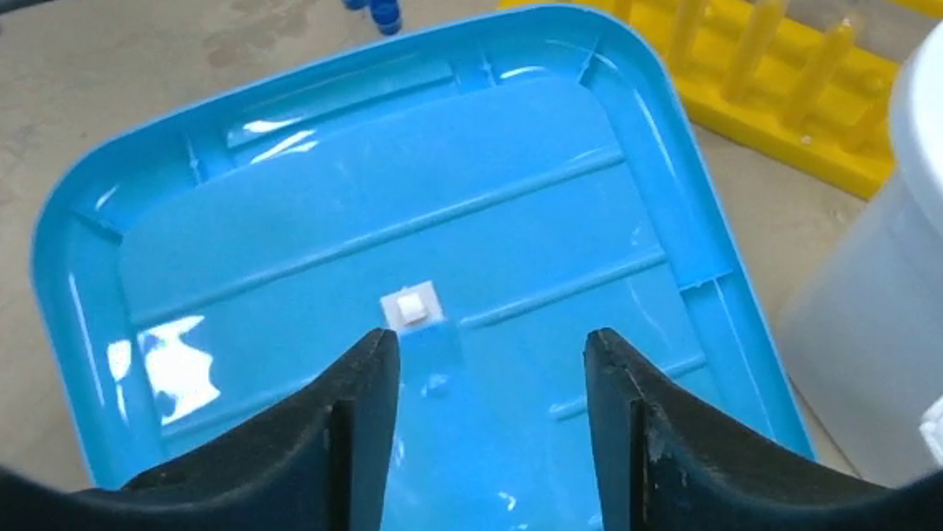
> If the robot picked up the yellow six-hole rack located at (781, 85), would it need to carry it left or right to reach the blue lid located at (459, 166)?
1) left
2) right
1) left
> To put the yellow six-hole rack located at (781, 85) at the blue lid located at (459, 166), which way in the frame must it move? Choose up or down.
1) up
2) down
2) down
